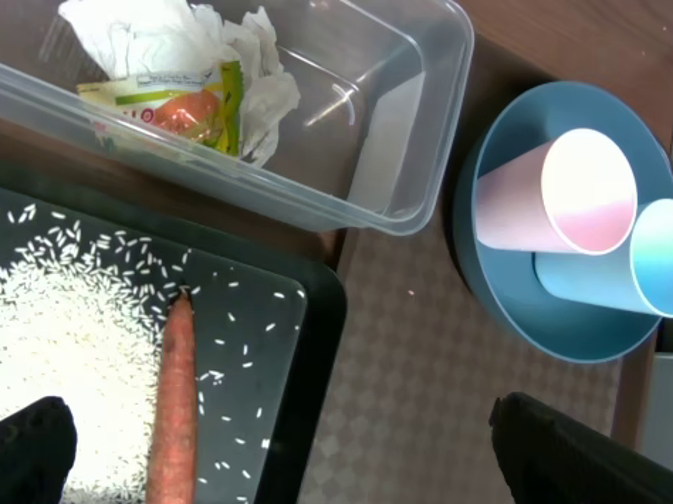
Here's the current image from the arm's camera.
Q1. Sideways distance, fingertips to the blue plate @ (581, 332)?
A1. Right 22.7 cm.

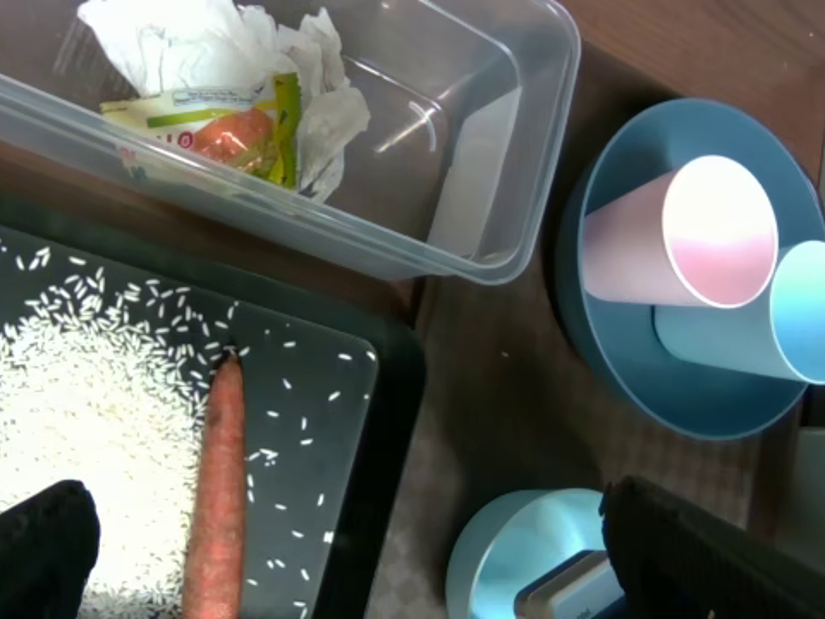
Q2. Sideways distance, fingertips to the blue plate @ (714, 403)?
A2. Right 22.9 cm.

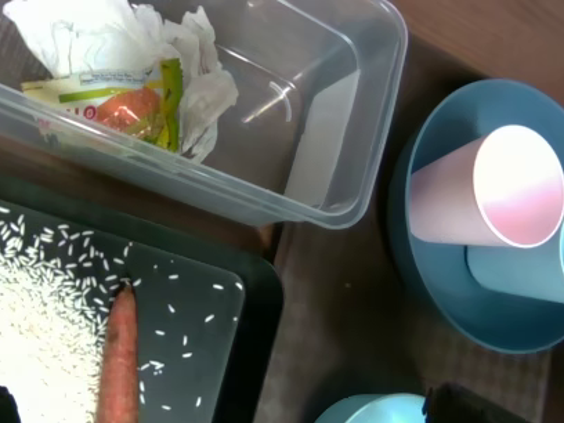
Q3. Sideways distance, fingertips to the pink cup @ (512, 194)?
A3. Right 19.8 cm.

